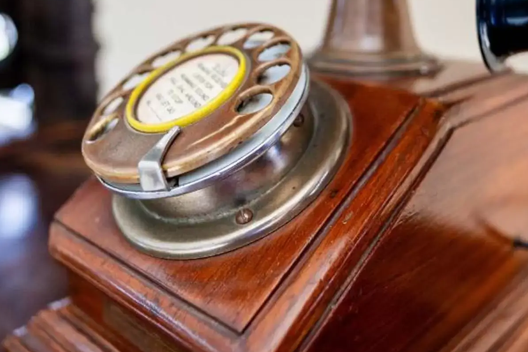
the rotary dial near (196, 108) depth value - 28.7 cm.
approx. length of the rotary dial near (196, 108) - 8.3 cm.
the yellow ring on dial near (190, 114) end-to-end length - 4.6 cm.
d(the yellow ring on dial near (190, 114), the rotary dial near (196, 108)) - 0.3 cm.
